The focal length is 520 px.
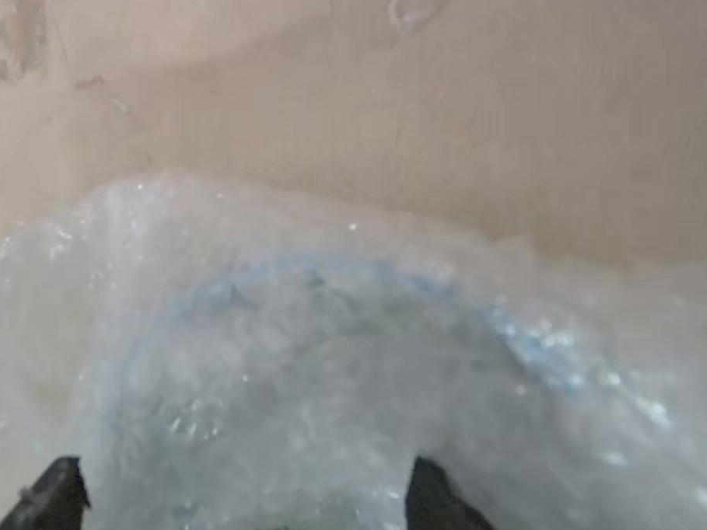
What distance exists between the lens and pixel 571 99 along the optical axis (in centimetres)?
13.0

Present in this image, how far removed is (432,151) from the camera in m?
0.143

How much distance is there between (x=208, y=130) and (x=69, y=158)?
0.075 meters

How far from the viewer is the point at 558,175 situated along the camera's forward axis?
134 mm

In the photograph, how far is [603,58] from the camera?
4.95 inches

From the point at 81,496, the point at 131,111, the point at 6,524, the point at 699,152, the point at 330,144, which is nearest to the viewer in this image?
the point at 6,524

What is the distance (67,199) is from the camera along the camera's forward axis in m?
0.203

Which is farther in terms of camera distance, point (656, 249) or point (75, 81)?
point (75, 81)

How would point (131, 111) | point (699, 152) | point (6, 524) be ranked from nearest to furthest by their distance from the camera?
point (6, 524) < point (699, 152) < point (131, 111)

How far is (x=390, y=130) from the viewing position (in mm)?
146

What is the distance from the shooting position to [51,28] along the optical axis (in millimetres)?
189

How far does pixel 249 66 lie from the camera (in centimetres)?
15.8

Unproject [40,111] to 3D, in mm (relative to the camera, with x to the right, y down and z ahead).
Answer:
(-135, -62, 200)

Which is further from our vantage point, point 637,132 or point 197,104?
point 197,104

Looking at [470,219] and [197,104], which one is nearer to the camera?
[470,219]

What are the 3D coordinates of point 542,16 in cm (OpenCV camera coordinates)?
(4.3, -5.4, 12.8)

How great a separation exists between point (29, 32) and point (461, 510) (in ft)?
0.741

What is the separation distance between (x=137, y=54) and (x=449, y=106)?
114mm

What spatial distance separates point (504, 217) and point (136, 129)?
0.423 feet

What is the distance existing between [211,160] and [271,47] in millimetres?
41

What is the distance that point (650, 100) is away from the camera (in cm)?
12.5

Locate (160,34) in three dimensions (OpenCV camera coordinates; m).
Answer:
(-0.068, -0.076, 0.169)

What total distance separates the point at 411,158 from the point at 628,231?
0.166 feet
